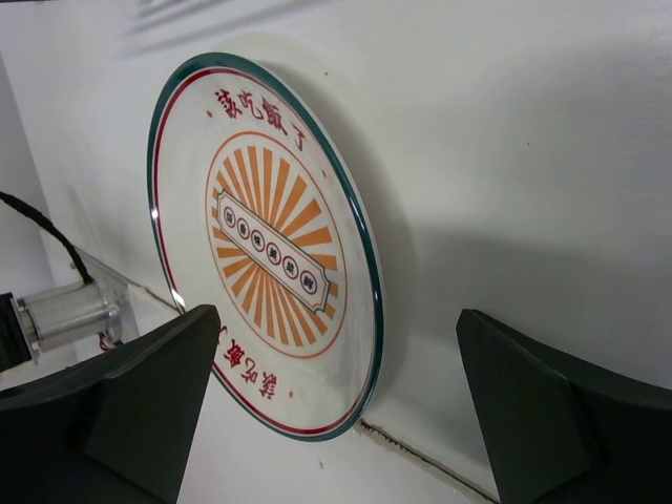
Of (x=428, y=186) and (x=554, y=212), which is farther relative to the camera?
(x=428, y=186)

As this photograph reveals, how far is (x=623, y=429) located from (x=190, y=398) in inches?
4.21

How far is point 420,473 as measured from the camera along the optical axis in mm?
181

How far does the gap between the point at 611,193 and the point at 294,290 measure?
14.8 centimetres

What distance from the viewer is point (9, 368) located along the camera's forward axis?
15.77 inches

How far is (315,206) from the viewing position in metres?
0.185

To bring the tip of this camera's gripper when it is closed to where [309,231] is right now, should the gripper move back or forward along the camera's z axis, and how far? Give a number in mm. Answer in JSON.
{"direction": "forward", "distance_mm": 44}

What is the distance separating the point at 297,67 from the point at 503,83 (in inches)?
3.59

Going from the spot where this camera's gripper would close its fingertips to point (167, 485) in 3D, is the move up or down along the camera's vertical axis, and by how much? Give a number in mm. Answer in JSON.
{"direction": "down", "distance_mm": 38}

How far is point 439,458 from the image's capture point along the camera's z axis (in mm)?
179

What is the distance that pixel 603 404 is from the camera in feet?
0.221

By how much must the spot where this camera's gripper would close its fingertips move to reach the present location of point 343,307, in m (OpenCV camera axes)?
(0.003, 0.001, 0.041)

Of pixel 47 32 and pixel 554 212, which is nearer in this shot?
pixel 554 212

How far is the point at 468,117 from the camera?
0.128 m

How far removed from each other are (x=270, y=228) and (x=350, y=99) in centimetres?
8.2

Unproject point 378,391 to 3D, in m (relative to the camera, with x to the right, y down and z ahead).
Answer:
(0.016, 0.063, 0.195)

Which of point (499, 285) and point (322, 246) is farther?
point (322, 246)

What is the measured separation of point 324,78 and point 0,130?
0.742 m

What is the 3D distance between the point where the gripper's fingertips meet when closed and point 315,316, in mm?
61

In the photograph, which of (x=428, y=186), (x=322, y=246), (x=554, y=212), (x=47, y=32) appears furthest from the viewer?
(x=47, y=32)

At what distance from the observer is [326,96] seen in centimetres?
16.7

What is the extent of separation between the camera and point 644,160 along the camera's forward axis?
0.328ft

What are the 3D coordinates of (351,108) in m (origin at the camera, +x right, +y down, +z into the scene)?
(0.003, -0.057, 0.160)

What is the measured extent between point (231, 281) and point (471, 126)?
18.2cm

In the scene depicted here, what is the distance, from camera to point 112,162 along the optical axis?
368mm

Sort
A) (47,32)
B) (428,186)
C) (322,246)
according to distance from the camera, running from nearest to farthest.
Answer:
(428,186)
(322,246)
(47,32)

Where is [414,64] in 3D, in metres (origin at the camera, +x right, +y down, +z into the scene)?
(0.023, -0.064, 0.136)
